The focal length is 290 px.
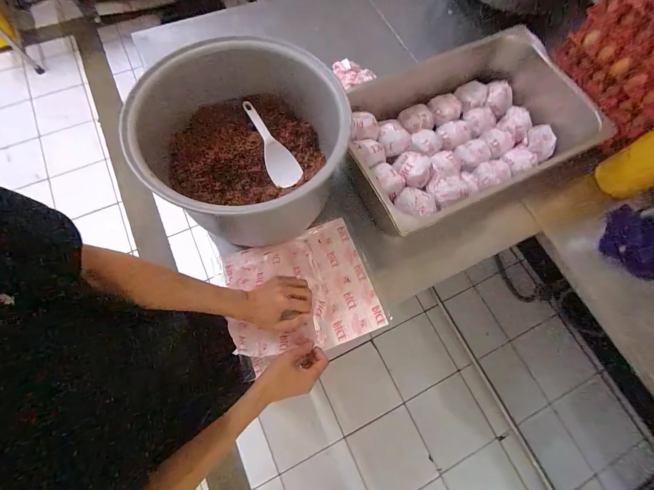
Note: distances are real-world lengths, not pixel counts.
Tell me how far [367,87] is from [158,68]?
393 millimetres

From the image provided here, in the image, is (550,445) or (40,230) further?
(550,445)

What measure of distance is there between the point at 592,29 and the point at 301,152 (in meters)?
0.727

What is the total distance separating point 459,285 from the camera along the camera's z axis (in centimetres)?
156.1

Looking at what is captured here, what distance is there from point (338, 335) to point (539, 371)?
1360mm

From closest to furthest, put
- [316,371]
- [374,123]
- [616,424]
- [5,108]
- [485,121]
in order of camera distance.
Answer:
[316,371] → [374,123] → [485,121] → [616,424] → [5,108]

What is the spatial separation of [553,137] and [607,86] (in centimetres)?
19.3

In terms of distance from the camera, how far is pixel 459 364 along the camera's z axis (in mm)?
1374

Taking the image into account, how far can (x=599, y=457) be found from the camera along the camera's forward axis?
120.0 cm

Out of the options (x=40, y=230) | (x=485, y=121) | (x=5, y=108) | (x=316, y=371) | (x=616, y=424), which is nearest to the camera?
(x=40, y=230)

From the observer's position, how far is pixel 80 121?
1.812 meters

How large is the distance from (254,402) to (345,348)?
0.986 metres

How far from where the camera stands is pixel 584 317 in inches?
53.15

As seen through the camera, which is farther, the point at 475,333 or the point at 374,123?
the point at 475,333

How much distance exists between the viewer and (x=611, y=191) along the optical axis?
0.730 m

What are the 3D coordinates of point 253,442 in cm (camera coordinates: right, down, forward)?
(-32.9, 88.0, 130.6)

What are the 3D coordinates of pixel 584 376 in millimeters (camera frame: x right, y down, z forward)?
(1167, 597, 1331)

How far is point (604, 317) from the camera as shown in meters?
0.725

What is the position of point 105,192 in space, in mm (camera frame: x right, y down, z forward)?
(-1261, -299, 1669)

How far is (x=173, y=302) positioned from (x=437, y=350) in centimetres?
133.5

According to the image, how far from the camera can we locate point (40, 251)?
344mm

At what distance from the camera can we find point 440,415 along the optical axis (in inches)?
52.26
